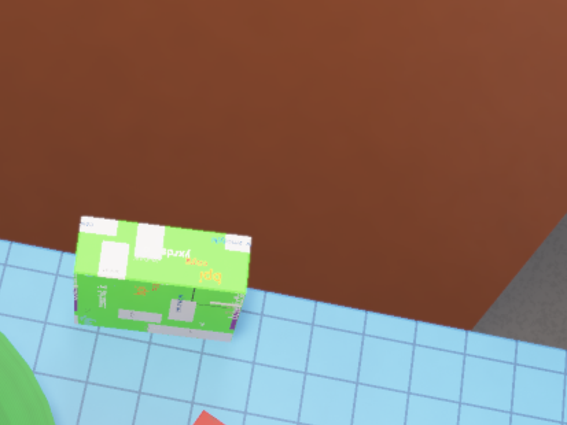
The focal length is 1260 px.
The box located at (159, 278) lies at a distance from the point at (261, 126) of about 49cm.
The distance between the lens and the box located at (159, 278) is 62cm.
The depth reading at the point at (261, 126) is 110cm.
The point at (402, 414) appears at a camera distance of 68cm.
